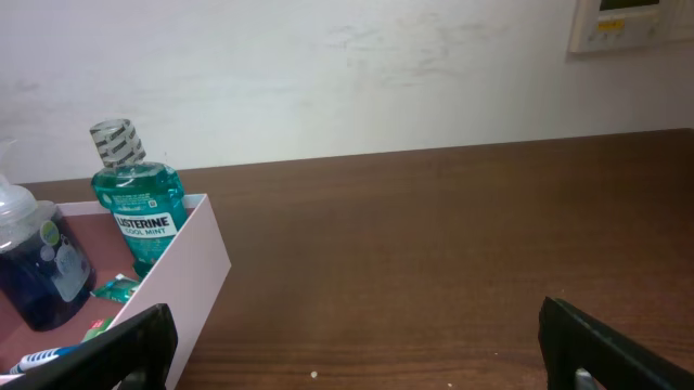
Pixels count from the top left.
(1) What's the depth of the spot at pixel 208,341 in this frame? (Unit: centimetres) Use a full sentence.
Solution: From the viewpoint of this photo, the spot at pixel 208,341 is 30.2 cm away.
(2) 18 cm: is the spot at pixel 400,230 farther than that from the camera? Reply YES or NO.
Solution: YES
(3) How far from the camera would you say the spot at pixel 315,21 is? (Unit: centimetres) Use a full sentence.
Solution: The depth of the spot at pixel 315,21 is 52.3 cm.
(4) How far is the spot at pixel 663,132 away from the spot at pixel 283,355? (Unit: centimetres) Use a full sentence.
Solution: From the spot at pixel 663,132 to the spot at pixel 283,355 it is 69.9 cm.
